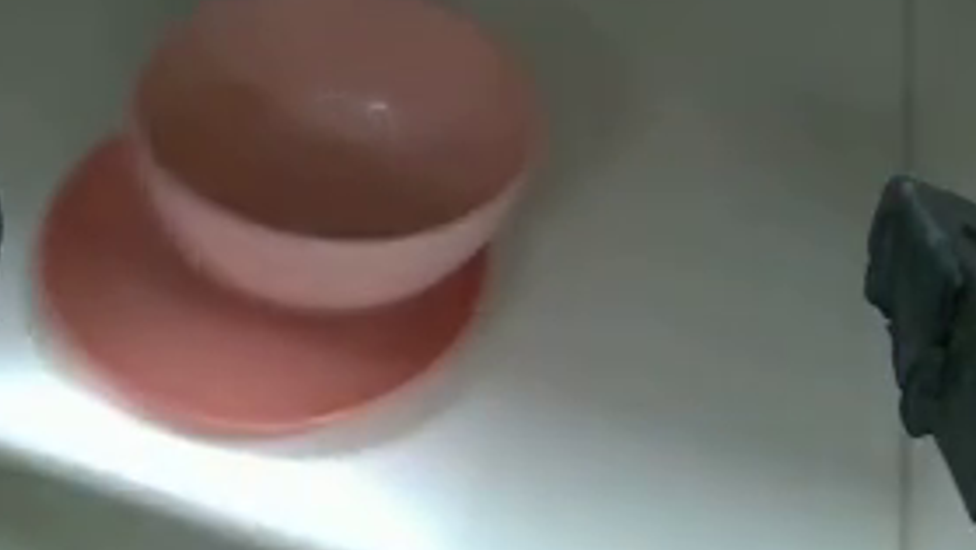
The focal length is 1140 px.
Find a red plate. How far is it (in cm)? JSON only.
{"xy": [232, 366], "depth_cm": 38.5}
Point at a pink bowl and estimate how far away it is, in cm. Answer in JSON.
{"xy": [334, 138], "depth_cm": 44.0}
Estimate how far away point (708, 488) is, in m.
0.375
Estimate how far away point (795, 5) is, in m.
0.535
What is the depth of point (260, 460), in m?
0.378
